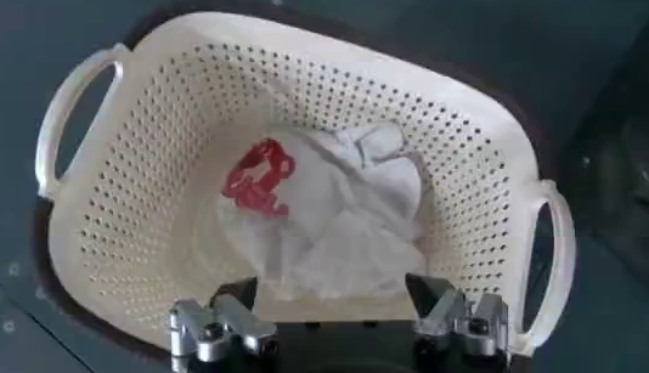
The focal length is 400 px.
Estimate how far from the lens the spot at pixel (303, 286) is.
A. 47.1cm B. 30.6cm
A
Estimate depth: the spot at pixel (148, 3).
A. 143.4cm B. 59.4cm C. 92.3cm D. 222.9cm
B
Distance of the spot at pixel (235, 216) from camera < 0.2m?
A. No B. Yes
A
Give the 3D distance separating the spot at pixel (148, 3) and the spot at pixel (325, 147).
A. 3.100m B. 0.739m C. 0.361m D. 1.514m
C
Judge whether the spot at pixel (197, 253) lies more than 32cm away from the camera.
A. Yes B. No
A
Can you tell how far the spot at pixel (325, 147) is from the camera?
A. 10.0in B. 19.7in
B
